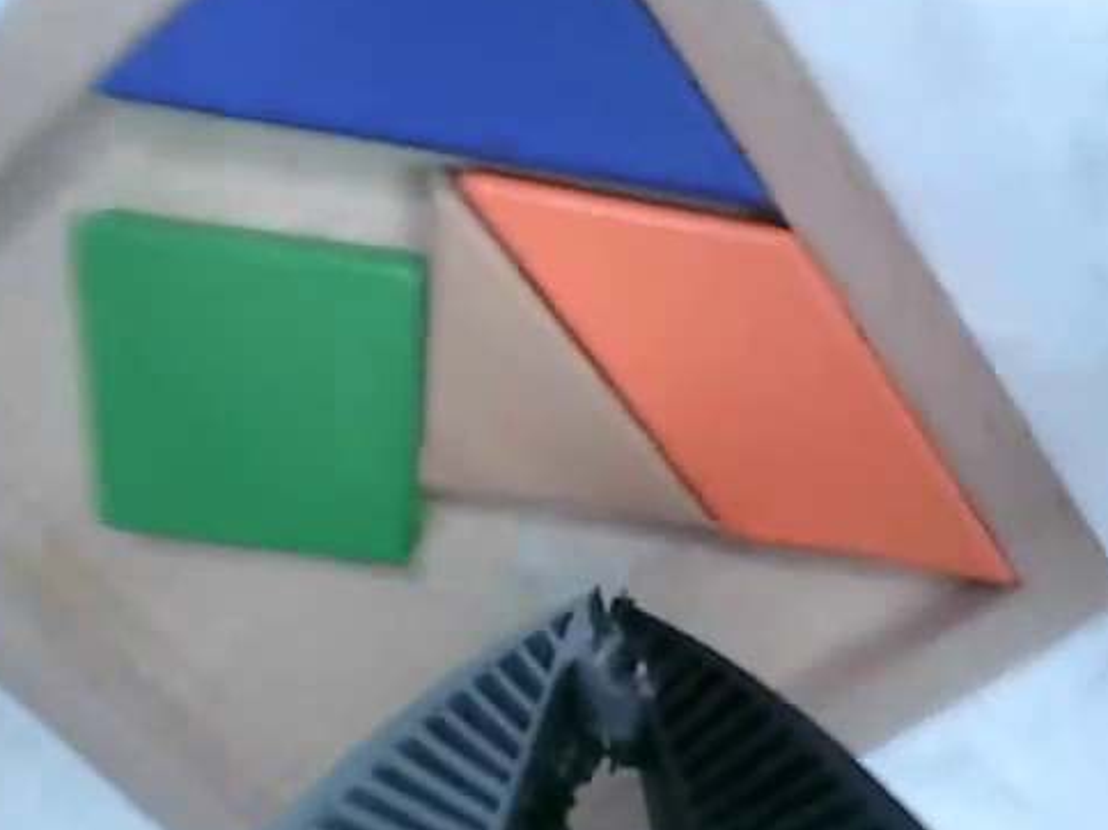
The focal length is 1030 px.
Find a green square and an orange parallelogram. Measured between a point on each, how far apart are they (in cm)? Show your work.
Green square: pixel (255, 388), depth ≈ 11.4 cm
Orange parallelogram: pixel (735, 379), depth ≈ 11.2 cm
Difference in the image plane ≈ 5.3 cm
Depth difference = 11.4 − 11.2 = 0.2 cm
Total distance = √(difference in the image plane² + depth difference²) = √(5.3² + 0.2²) = 5.3 cm
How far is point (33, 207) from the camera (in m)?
0.112
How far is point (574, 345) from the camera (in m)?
0.111
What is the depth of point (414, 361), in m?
0.112
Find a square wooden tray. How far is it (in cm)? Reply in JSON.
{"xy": [941, 425], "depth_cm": 11.5}
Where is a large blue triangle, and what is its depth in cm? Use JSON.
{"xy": [439, 24], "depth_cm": 9.9}
